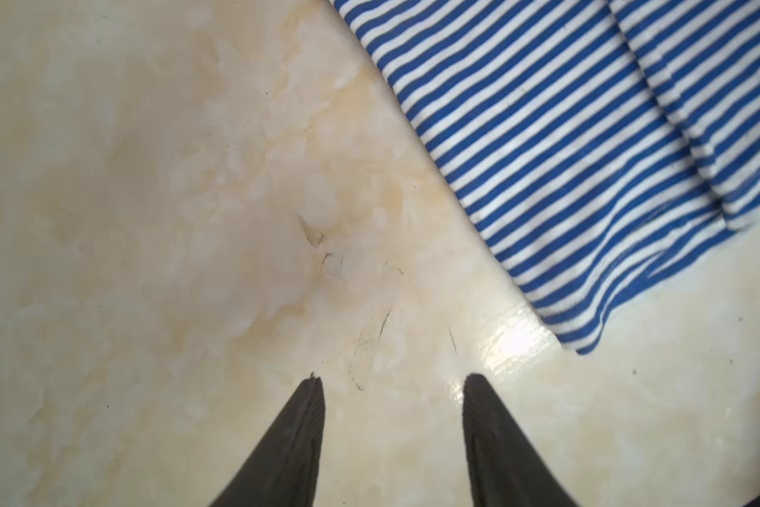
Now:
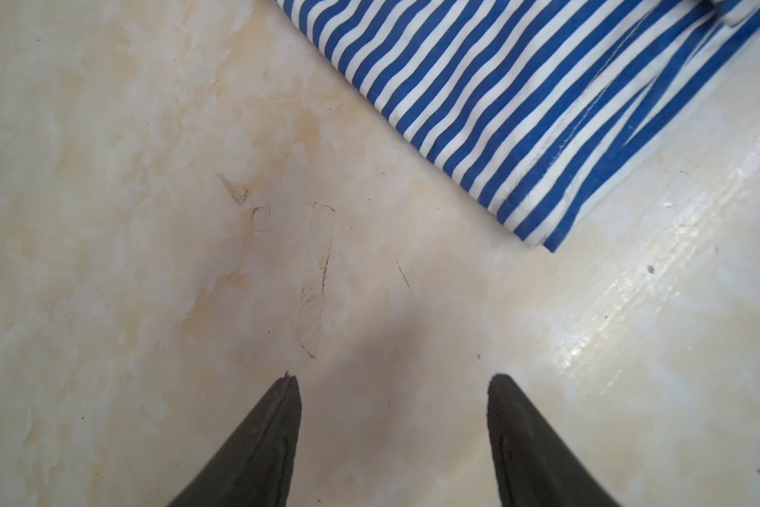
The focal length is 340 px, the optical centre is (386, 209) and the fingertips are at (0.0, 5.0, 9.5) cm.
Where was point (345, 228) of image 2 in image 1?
[409, 290]
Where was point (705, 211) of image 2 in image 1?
[678, 340]
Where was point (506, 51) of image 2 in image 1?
[577, 195]
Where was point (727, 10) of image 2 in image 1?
[730, 219]
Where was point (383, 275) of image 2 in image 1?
[435, 335]
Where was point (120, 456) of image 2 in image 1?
[147, 446]
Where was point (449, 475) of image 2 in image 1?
[457, 494]
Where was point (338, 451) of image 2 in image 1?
[369, 467]
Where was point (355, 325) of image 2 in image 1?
[402, 370]
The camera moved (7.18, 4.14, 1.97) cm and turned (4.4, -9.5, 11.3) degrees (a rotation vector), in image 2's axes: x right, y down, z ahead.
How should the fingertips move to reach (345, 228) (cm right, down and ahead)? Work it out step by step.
Match in image 1: (409, 290)
Lens distortion: small
Without the rotation = (409, 290) rotated by (-4.4, 9.5, -11.3) degrees = (487, 309)
Parallax in x = 487 - 345 = 142 px
Pixels from centre = 487 - 386 = 101 px
Depth = (focal length * move right - pixels from centre * move ahead) / parallax = (340 * 7.18 - 101 * 1.97) / 142 = (2441.2 - 198.97) / 142 = 2242.23 / 142 = 15.8 cm
Right of the camera = (x - centre x) * depth / focal length = (345 - 386) * 15.8 / 340 = -1.9 cm
Down from the camera = (y - centre y) * depth / focal length = (228 - 209) * 15.8 / 340 = 0.9 cm
From the fingertips = (right, down, depth) - fingertips = (-1.9, 0.9, 15.8) - (0.0, 5.0, 9.5) = (-1.9, -4.1, 6.3) cm
Between the fingers? no
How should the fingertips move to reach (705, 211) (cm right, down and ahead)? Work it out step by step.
Match in image 1: (678, 340)
Lens distortion: small
Without the rotation = (678, 340) rotated by (-4.4, 9.5, -11.3) degrees = (835, 319)
Parallax in x = 835 - 705 = 130 px
Pixels from centre = 835 - 386 = 449 px
Depth = (focal length * move right - pixels from centre * move ahead) / parallax = (340 * 7.18 - 449 * 1.97) / 130 = (2441.2 - 884.53) / 130 = 1556.67 / 130 = 12.0 cm
Right of the camera = (x - centre x) * depth / focal length = (705 - 386) * 12.0 / 340 = 11.3 cm
Down from the camera = (y - centre y) * depth / focal length = (211 - 209) * 12.0 / 340 = 0.1 cm
From the fingertips = (right, down, depth) - fingertips = (11.3, 0.1, 12.0) - (0.0, 5.0, 9.5) = (11.3, -4.9, 2.5) cm
Between the fingers? no
